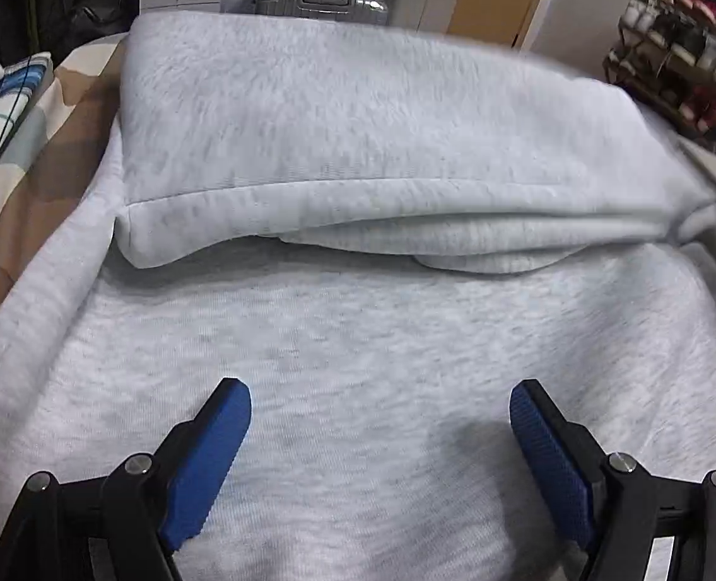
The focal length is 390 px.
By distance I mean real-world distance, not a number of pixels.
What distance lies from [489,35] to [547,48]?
1.198ft

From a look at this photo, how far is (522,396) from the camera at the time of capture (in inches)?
4.12

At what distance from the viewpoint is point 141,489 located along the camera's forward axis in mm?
66

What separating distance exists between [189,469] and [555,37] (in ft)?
8.16

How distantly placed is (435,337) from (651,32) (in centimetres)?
159.4

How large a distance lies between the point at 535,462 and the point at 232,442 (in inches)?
3.38

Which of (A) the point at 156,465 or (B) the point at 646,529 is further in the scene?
(A) the point at 156,465

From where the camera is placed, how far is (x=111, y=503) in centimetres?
5.9

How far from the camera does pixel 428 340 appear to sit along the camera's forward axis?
0.15m

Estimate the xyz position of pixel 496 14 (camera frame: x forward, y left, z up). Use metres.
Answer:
(1.668, -0.760, 1.574)

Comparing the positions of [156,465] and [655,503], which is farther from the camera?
[156,465]

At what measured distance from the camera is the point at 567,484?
0.235 feet

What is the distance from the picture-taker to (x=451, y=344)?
0.15 meters

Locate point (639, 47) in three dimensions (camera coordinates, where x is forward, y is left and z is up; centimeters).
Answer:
(101.9, -114.0, 100.1)

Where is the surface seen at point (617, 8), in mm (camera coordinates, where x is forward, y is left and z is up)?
(1199, -1278, 1421)

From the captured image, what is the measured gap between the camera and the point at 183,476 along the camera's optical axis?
73mm

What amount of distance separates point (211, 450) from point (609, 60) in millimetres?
1771

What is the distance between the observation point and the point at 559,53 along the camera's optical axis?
167.3cm

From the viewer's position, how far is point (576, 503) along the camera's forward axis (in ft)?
0.21

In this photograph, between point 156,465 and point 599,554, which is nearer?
point 599,554

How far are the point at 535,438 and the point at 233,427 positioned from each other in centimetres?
8.5
